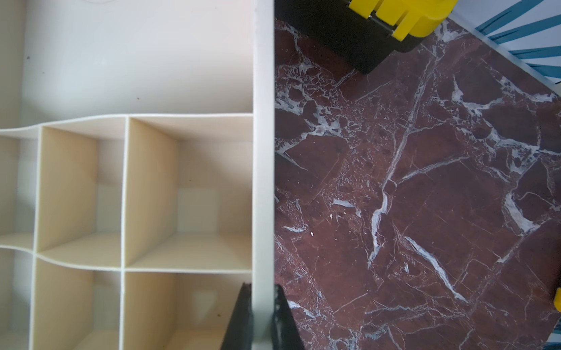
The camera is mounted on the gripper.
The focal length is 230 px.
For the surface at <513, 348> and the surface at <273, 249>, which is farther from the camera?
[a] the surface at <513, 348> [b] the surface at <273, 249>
[a] the surface at <513, 348>
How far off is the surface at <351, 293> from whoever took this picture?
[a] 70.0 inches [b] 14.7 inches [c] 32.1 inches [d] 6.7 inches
[b] 14.7 inches
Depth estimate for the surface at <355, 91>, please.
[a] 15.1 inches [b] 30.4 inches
[a] 15.1 inches
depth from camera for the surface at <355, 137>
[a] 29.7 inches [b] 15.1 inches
[b] 15.1 inches
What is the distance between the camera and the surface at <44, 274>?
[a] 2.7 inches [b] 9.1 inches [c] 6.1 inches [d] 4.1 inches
[d] 4.1 inches
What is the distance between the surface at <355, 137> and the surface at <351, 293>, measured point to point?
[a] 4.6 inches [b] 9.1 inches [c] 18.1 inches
[b] 9.1 inches
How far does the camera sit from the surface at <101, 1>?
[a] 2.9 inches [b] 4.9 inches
[b] 4.9 inches
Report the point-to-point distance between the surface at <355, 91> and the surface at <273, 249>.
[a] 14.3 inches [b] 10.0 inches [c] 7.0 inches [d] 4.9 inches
[a] 14.3 inches
